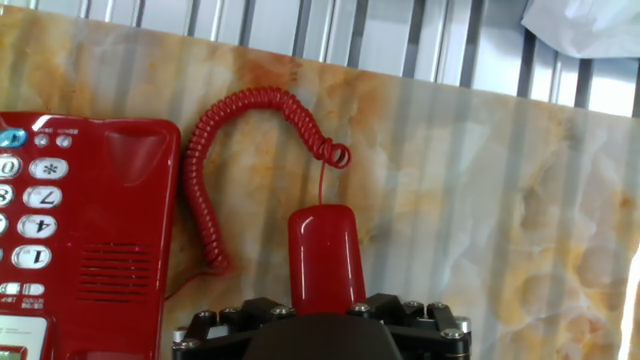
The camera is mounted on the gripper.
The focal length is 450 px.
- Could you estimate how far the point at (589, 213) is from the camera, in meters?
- Roughly 0.310 meters.
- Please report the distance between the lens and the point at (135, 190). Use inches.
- Looks like 11.4 inches.
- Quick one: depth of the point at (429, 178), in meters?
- Maybe 0.315 meters.
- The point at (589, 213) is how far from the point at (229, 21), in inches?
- Close to 11.2 inches.
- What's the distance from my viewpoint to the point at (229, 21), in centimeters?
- The depth is 32.7 centimeters.
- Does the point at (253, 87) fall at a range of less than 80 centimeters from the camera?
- yep
